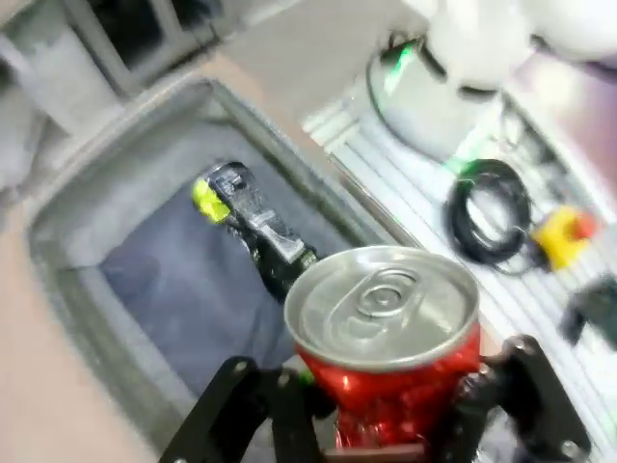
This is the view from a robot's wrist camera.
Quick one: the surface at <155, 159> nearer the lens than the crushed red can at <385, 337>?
no
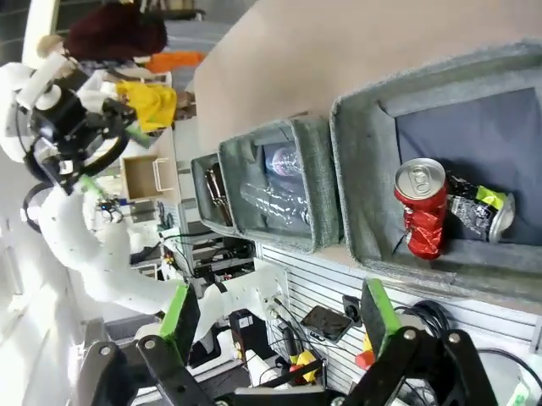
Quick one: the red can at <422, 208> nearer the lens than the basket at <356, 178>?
yes
